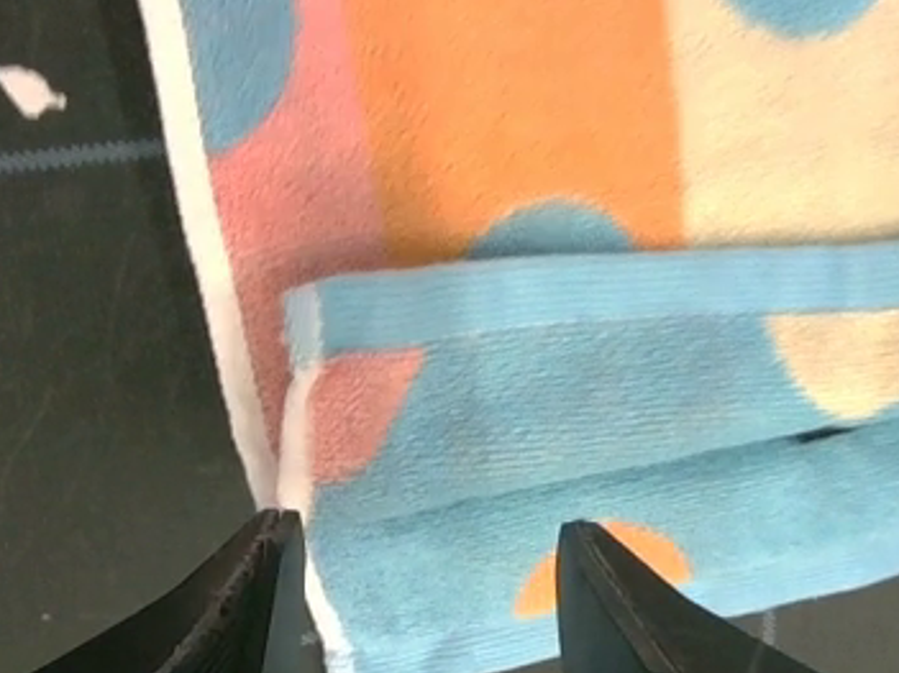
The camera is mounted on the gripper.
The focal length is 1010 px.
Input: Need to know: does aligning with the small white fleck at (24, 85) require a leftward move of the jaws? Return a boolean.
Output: True
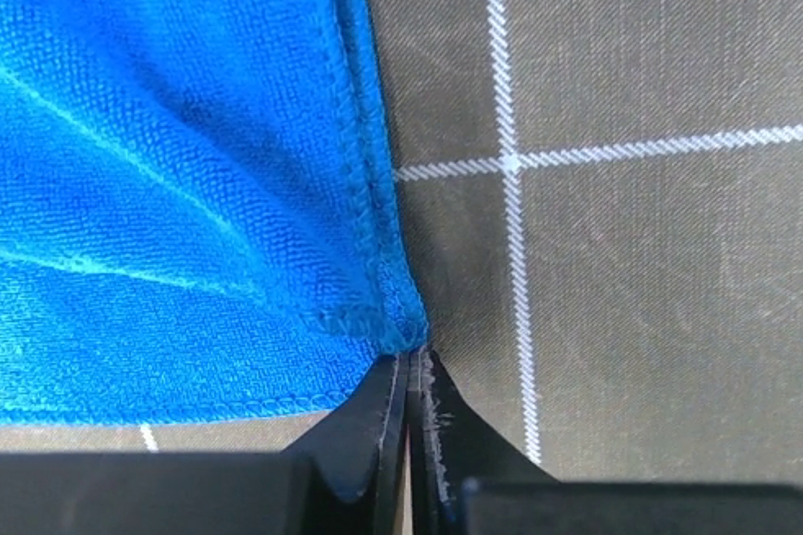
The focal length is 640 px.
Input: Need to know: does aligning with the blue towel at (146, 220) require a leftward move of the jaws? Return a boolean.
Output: True
